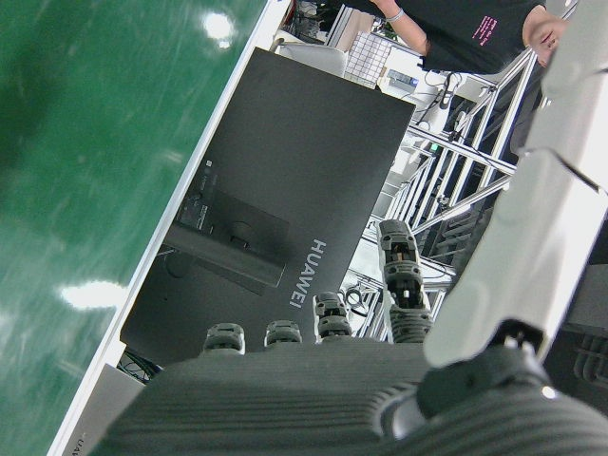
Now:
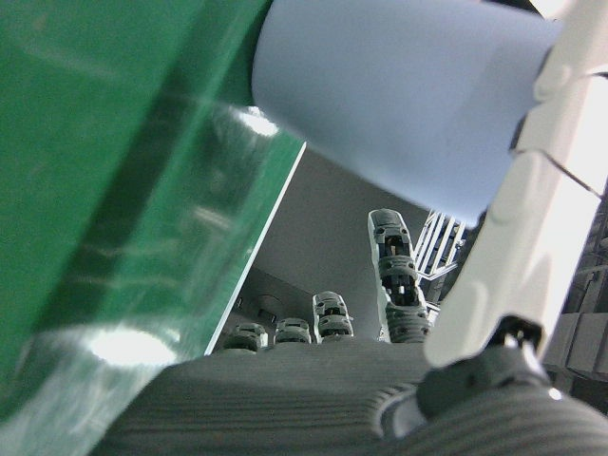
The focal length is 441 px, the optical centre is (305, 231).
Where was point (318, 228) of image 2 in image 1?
[291, 152]
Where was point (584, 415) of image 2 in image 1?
on the gripper
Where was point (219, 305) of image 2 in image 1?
[168, 181]
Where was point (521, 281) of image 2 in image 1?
moved
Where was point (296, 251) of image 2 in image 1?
[269, 176]
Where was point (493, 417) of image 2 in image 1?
on the gripper
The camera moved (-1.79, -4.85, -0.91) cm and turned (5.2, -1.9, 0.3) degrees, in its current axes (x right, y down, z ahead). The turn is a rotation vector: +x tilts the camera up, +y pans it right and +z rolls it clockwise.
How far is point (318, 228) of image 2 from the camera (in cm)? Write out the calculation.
Same point in image 1: (291, 152)
Lens distortion: small
Corrected for the turn = (291, 152) rotated by (-5.2, 1.9, -0.3) degrees = (305, 193)
Parallax in y = 193 - 228 = -35 px
Pixels from centre = 193 - 231 = -38 px
Depth = (focal length × move down - pixels from centre × move ahead) / parallax = (441 × (-4.85) - (-38) × (-0.91)) / (-35) = (-2138.85 - 34.58) / (-35) = -2173.43 / (-35) = 62.1 cm
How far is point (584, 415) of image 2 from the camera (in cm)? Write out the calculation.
Same point in image 1: it moves with the camera, so can't triangulate
Depth ≈ 6.0 cm
